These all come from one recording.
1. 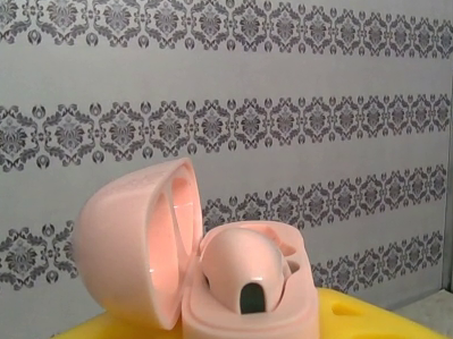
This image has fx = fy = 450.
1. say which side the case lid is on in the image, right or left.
left
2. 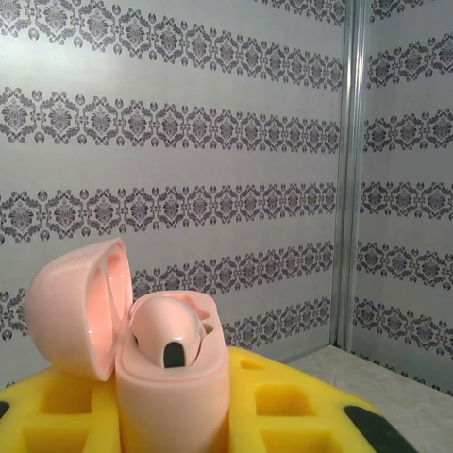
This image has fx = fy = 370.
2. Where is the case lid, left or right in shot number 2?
left
